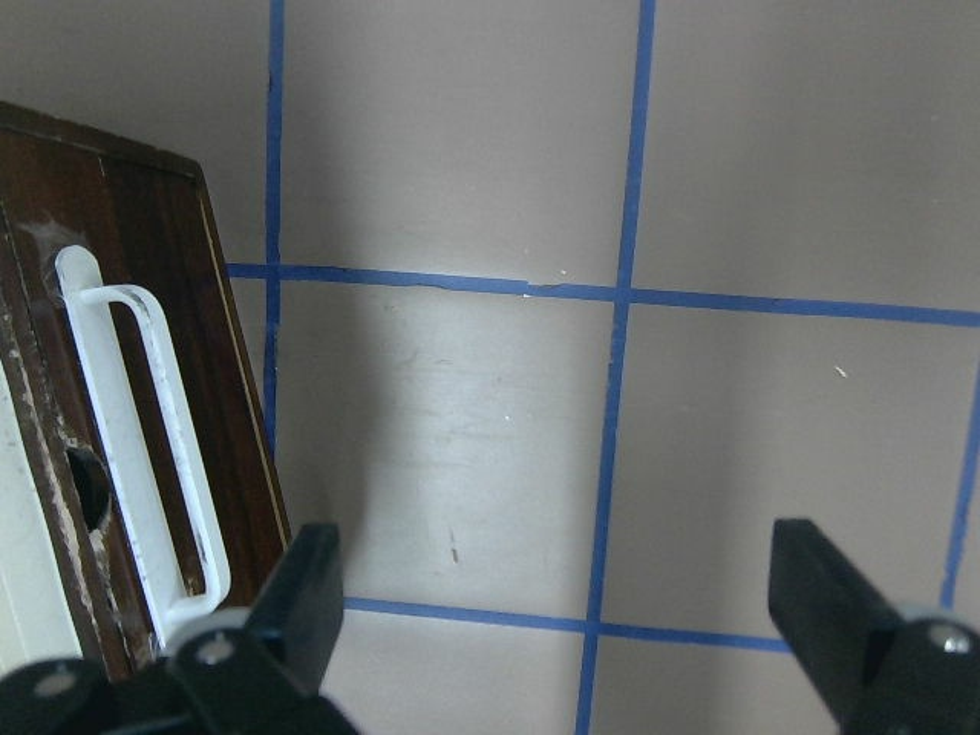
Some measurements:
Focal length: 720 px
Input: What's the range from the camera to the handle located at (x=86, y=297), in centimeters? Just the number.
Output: 33.0
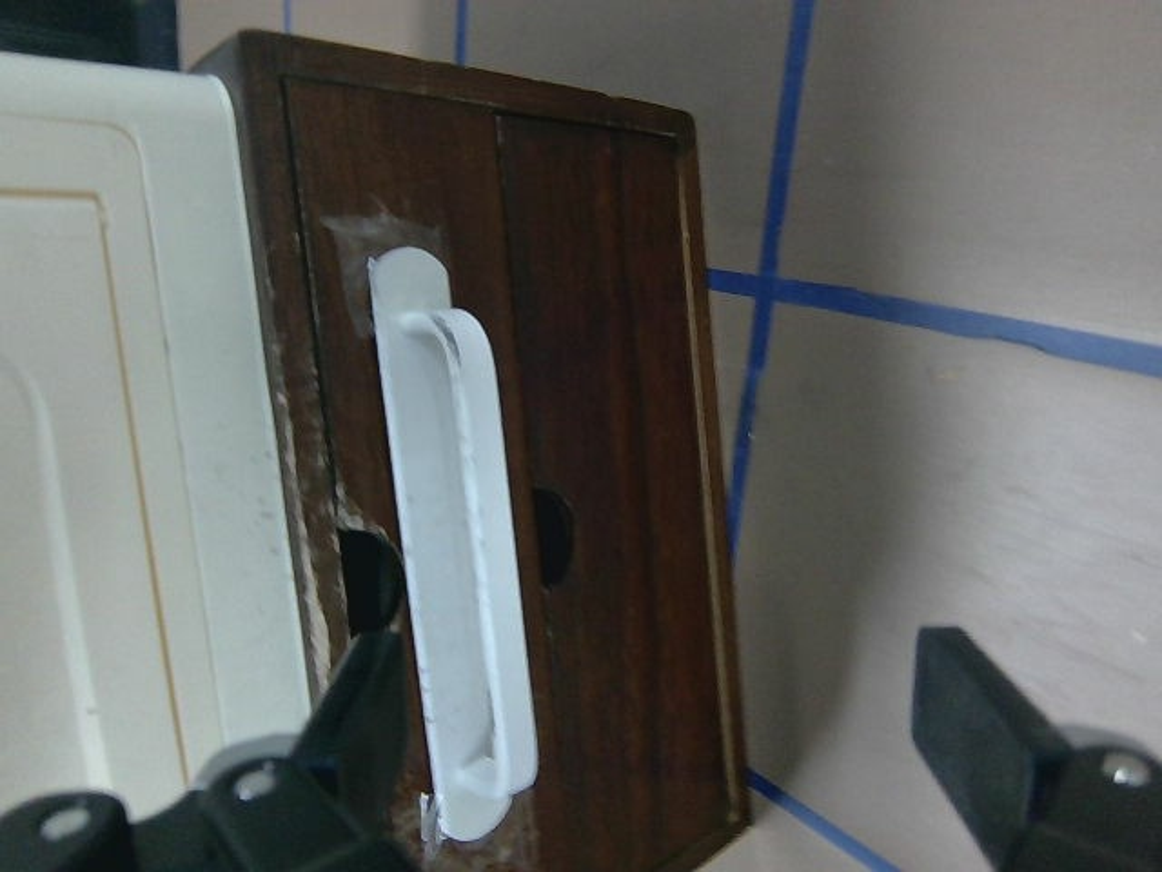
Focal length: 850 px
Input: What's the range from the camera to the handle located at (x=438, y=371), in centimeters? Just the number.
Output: 28.5
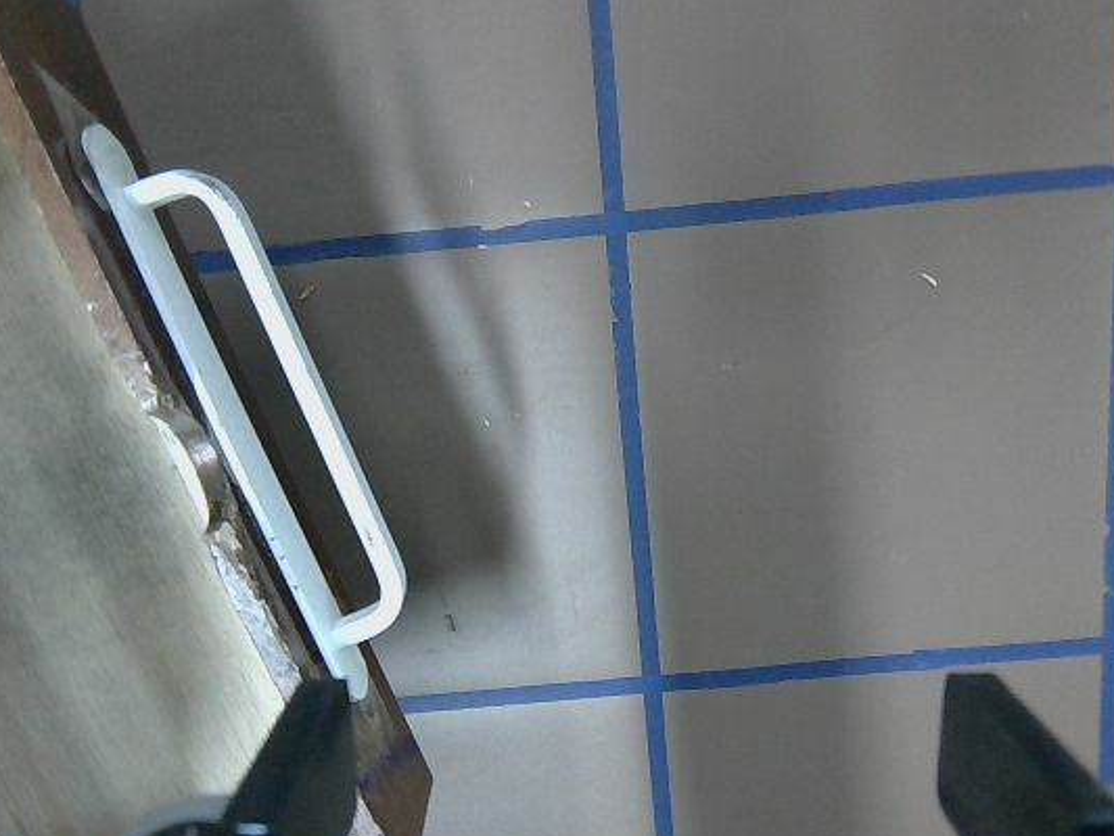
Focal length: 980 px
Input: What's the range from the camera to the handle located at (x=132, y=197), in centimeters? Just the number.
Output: 31.6
